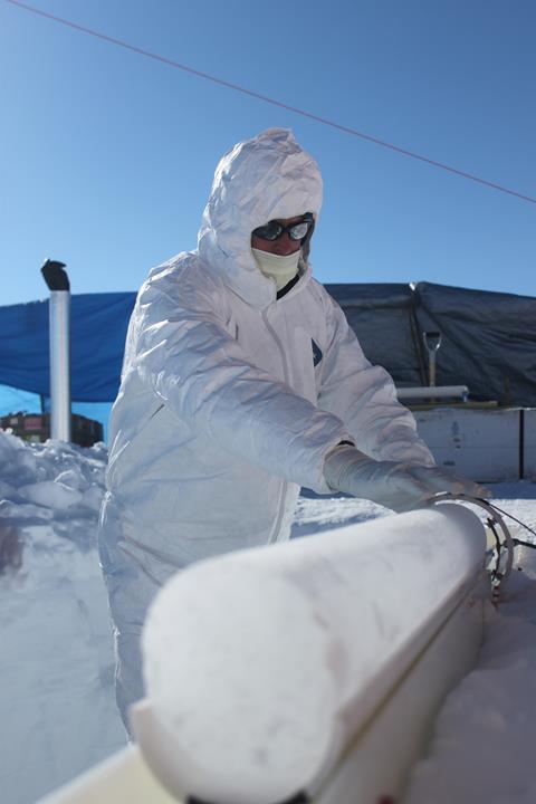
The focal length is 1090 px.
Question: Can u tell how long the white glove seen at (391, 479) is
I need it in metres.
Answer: 0.27 m

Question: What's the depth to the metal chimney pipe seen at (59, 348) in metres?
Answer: 4.47 m

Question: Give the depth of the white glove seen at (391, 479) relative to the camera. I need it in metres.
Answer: 1.77 m

